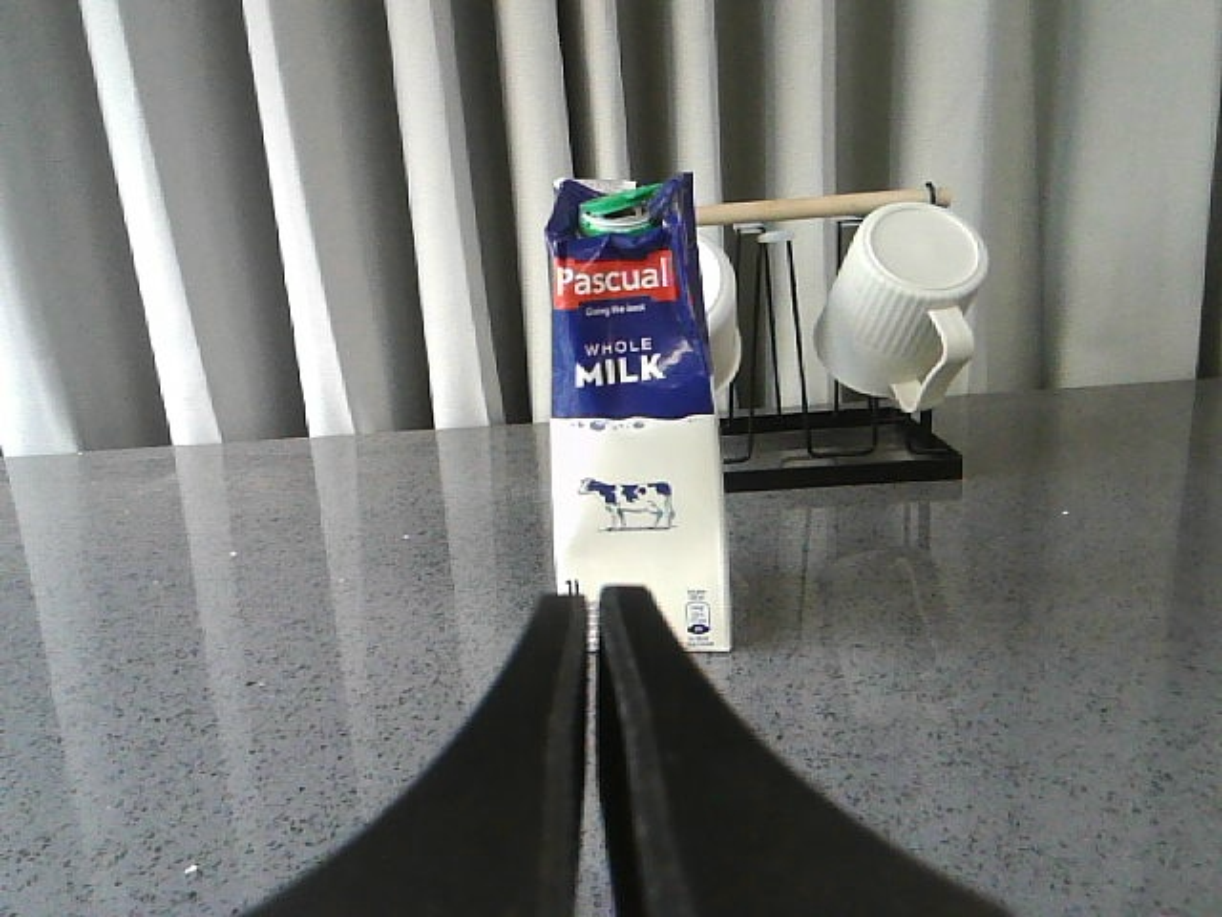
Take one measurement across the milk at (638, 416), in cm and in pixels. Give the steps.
Physical span ≈ 6.5 cm
Endpoints: (550, 421), (713, 412)
Span in pixels = √((713 - 550)² + (421 - 412)²) = 163 px
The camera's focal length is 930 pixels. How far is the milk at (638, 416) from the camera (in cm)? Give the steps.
Depth = focal length × physical span / span in pixels = 930 × 6.5 / 163 = 37.1 cm
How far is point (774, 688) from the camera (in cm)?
38.2
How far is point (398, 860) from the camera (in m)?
0.064
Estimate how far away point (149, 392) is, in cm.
82.7
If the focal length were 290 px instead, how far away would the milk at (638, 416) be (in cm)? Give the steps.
Depth = focal length × physical span / span in pixels = 290 × 6.5 / 163 = 11.6 cm
